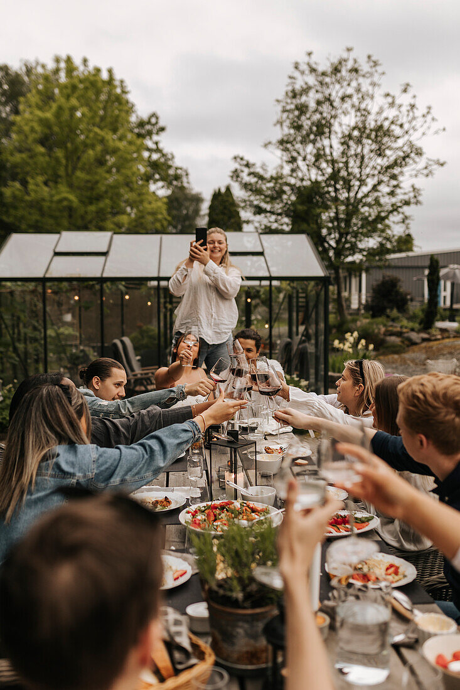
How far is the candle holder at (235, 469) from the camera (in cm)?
258.6
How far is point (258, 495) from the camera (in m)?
2.258
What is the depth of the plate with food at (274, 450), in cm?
312.1
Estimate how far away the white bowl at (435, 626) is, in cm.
133.1
